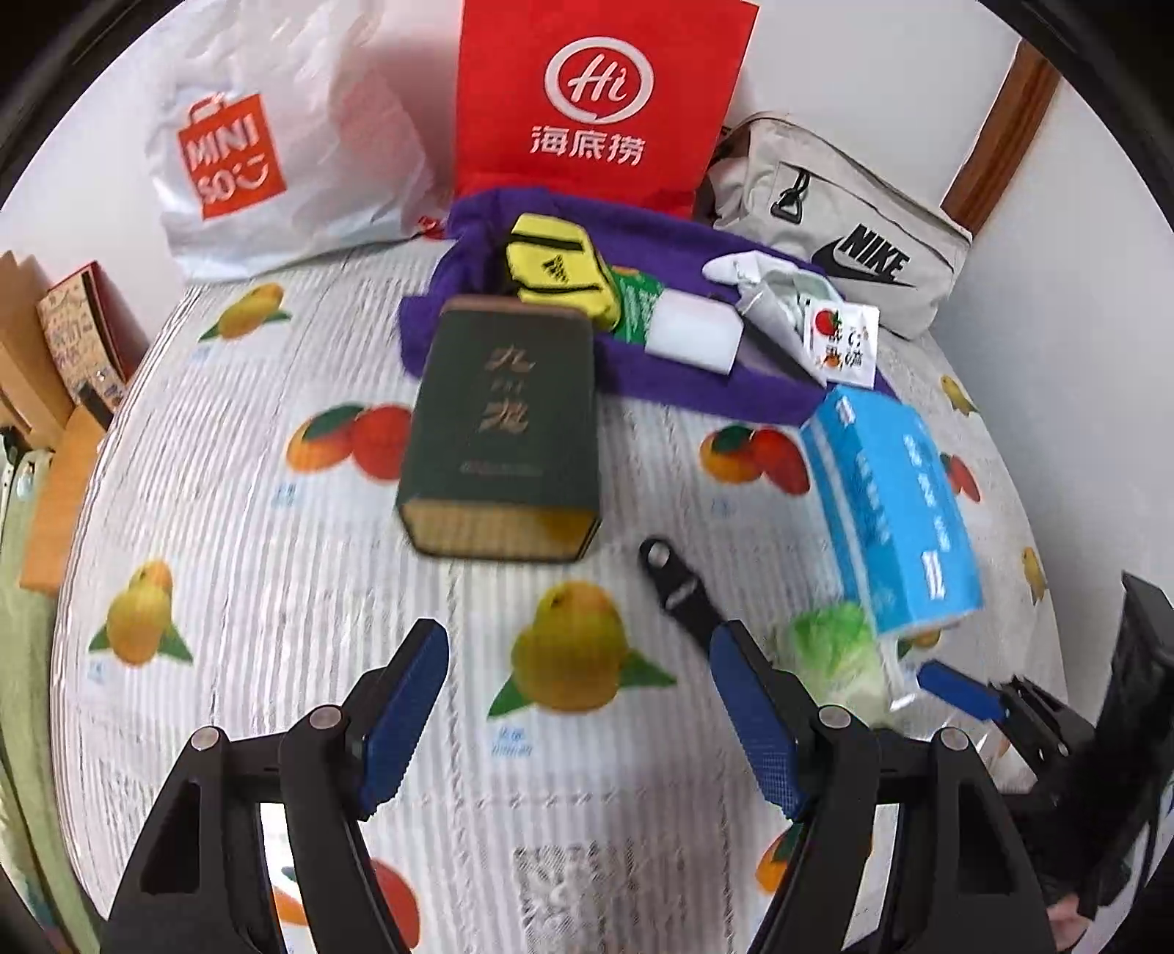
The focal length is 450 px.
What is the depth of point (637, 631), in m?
0.210
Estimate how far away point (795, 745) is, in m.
0.066
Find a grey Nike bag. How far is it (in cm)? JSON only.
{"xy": [844, 221], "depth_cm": 32.7}
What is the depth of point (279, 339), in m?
0.253
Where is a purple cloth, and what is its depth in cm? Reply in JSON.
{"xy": [681, 373], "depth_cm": 25.7}
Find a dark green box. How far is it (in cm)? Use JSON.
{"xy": [507, 434], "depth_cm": 17.3}
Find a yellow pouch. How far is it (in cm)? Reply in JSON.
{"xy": [558, 268], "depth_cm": 28.3}
